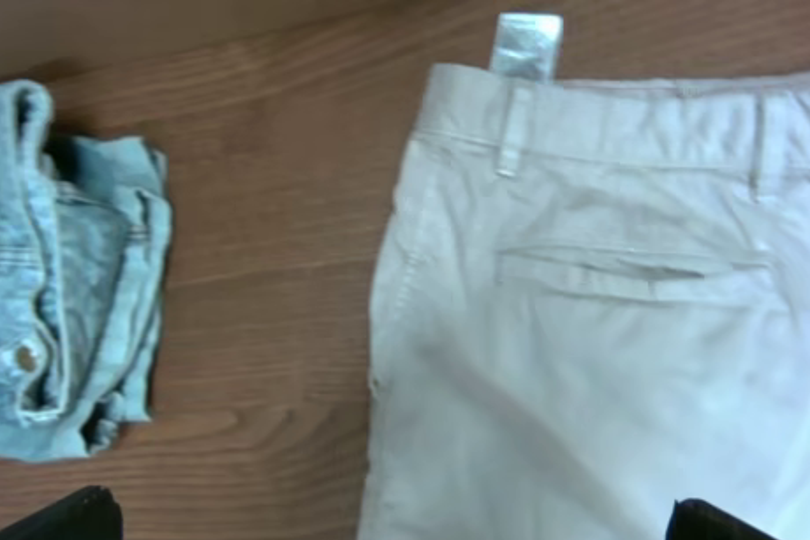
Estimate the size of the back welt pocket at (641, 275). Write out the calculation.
True span ≈ 15.3 cm
Endpoints: (496, 267), (776, 284)
Span in the image = √((776 − 496)² + (284 − 267)²) = 281 px
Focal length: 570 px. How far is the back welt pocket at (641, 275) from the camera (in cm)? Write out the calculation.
Depth = focal length × true span / span in the image = 570 × 15.3 / 281 = 31.0 cm
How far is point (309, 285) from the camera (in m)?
0.369
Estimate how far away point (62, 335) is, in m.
0.337
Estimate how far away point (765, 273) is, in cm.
31.3
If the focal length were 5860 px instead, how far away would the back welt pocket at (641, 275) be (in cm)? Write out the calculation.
Depth = focal length × true span / span in the image = 5860 × 15.3 / 281 = 319.1 cm
